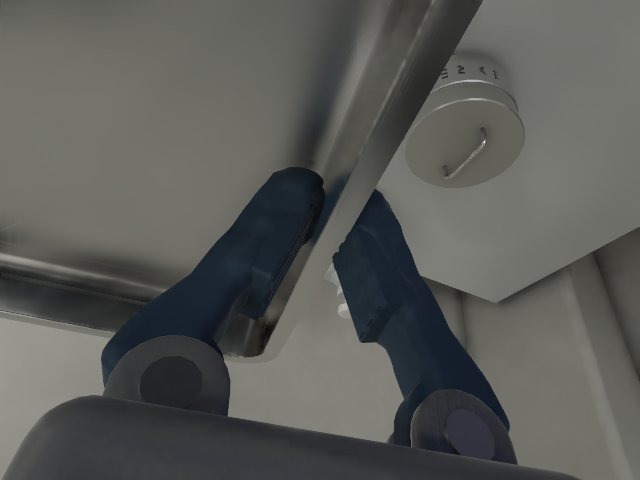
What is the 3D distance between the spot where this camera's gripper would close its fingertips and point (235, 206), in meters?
0.036

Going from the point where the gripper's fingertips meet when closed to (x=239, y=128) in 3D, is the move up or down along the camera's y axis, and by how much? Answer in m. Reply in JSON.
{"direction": "up", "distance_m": 0.021}

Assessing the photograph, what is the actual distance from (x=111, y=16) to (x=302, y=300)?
0.306ft

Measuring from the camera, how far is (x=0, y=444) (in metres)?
0.550

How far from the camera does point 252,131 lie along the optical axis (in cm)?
11.5

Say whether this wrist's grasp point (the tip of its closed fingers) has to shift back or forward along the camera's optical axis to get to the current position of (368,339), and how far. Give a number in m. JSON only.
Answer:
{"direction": "back", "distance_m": 0.024}

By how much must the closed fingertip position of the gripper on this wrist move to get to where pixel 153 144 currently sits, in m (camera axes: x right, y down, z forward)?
(-0.050, -0.018, 0.000)

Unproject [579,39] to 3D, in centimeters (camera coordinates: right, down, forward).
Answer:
(31.5, -24.3, 50.3)

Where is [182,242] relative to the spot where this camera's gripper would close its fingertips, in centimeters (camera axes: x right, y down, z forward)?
(-5.5, 1.1, 3.9)

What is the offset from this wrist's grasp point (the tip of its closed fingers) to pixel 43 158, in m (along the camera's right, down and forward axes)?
(-0.089, -0.016, 0.009)

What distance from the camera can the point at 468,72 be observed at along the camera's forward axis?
1.632 feet

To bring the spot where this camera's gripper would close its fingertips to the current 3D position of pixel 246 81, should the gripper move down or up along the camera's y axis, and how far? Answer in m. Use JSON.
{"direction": "up", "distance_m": 0.029}

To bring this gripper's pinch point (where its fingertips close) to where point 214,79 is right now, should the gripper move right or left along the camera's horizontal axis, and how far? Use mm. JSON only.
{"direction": "left", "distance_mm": 28}

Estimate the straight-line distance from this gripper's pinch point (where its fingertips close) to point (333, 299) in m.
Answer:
0.832

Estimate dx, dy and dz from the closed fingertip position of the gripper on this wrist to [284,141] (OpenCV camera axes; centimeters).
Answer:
(-1.1, -1.8, -0.6)

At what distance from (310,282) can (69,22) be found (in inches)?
3.54

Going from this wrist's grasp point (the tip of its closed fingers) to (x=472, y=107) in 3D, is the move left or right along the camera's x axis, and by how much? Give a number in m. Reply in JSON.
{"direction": "right", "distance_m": 0.173}

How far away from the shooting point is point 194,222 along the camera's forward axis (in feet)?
0.495

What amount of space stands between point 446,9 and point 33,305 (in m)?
0.190

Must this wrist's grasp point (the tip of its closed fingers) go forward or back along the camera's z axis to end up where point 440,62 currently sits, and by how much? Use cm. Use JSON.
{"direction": "back", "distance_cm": 5.4}
